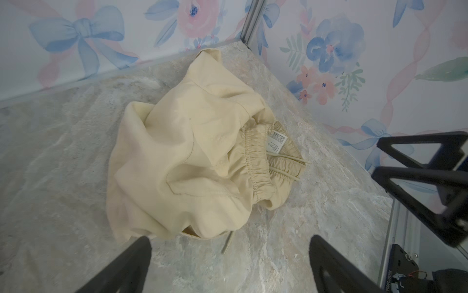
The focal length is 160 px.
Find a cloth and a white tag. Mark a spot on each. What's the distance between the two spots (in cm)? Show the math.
Cloth: pixel (210, 115), depth ≈ 28.6 cm
White tag: pixel (277, 138), depth ≈ 38.6 cm
Gap across the image ≈ 14.8 cm
Depth gap = 38.6 - 28.6 = 10.0 cm
Total distance = √(gap across the image² + depth gap²) = √(14.8² + 10.0²) = 17.9 cm
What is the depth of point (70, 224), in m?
0.237
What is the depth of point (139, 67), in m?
0.395
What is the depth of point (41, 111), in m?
0.285
